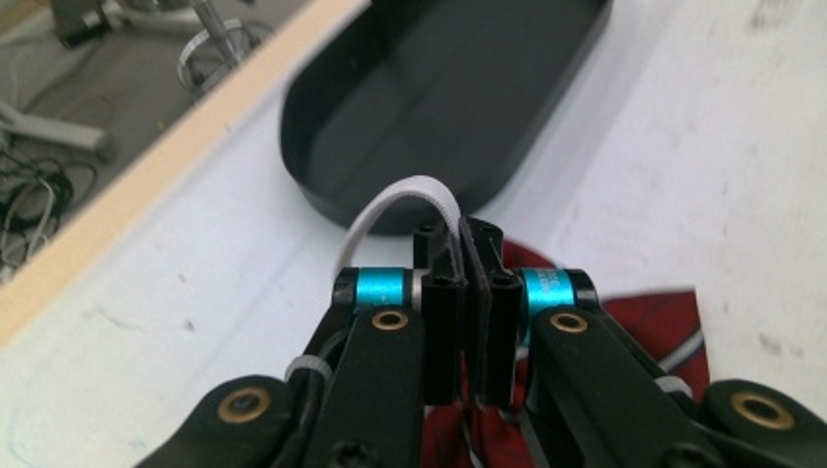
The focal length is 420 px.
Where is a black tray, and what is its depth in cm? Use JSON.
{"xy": [426, 94], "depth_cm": 29.6}
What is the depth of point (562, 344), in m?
0.07
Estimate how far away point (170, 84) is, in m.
1.42
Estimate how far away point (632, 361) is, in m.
0.06
